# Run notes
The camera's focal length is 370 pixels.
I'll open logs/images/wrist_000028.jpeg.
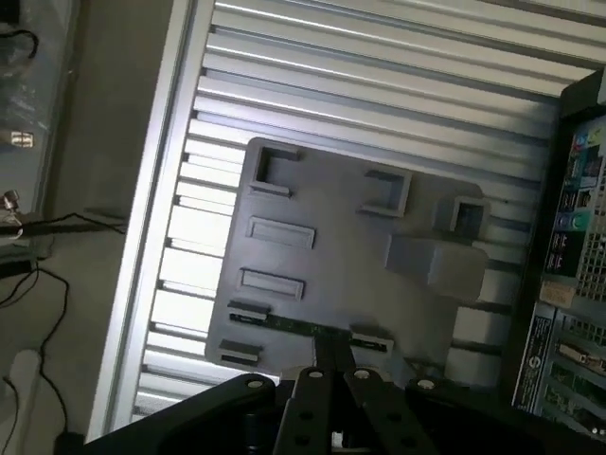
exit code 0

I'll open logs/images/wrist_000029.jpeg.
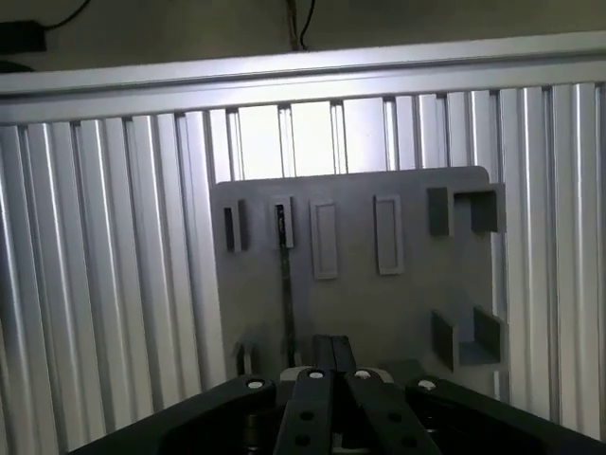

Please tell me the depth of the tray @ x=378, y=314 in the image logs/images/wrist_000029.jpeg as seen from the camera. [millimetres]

Roughly 283 mm from the viewpoint.

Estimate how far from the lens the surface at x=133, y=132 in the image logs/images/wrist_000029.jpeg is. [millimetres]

It's about 285 mm away.

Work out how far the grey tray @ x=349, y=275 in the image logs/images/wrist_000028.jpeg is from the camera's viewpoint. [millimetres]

Estimated at 334 mm.

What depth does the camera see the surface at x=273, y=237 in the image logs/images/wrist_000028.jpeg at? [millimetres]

The depth is 327 mm.

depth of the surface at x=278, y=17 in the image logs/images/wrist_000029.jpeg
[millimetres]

I'd say 1111 mm.

